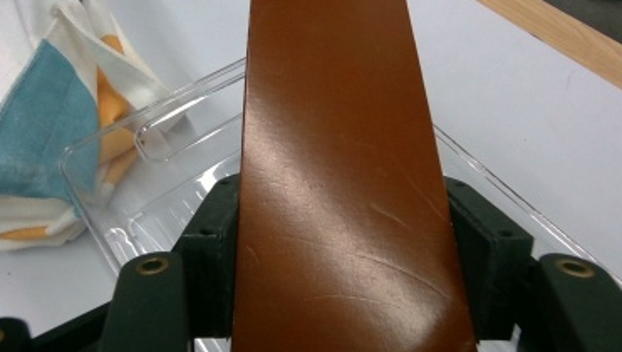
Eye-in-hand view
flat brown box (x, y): (337, 178)
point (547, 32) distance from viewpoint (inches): 14
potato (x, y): Not in the image
